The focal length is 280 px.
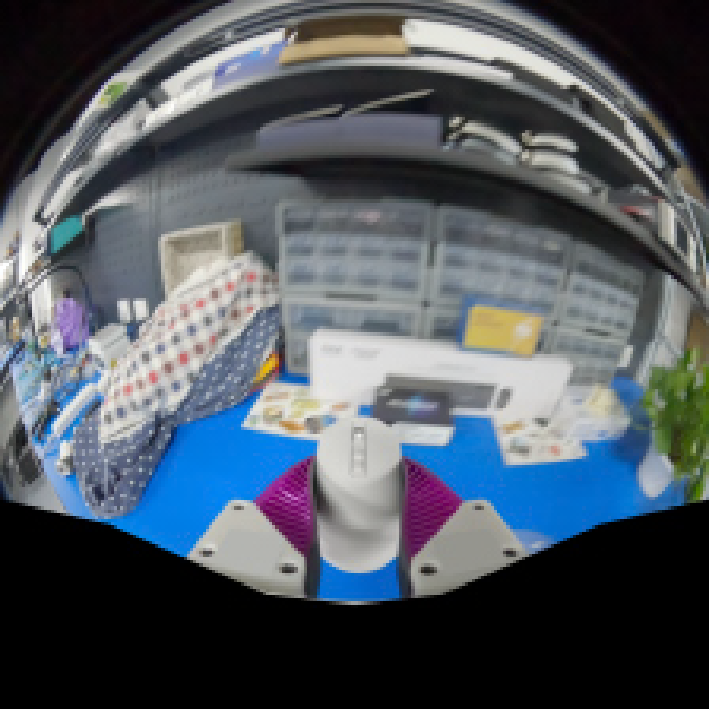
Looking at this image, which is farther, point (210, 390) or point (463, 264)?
point (210, 390)

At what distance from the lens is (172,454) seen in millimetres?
396

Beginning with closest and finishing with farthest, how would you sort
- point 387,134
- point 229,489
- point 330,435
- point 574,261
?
1. point 330,435
2. point 387,134
3. point 229,489
4. point 574,261

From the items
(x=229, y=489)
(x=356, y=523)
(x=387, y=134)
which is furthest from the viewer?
(x=229, y=489)

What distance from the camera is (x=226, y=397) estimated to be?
502mm

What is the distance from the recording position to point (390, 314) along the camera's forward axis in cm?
52.2

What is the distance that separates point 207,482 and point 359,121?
1.980 ft

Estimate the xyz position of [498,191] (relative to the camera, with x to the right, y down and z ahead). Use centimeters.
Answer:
(32.8, -37.0, 48.8)

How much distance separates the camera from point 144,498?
0.298 metres

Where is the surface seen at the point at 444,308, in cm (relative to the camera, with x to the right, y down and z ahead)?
(16.8, -8.4, 49.6)

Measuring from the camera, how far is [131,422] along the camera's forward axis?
0.387 m

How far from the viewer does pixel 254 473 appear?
0.391 m

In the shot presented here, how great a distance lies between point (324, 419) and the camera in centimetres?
51.1

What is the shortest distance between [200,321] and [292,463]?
30.7 cm

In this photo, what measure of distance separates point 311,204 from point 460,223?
0.262m

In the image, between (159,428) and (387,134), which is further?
(159,428)

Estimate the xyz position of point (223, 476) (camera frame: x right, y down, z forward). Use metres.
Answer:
(-0.212, 0.197, 0.377)

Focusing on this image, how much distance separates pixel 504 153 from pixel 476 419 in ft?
1.658

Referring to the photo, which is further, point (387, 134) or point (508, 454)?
point (508, 454)

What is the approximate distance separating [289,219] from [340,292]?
0.172 meters

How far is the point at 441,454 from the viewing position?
43.8 centimetres

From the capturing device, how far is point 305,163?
34.0 cm

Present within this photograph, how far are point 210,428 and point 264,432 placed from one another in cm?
11.2
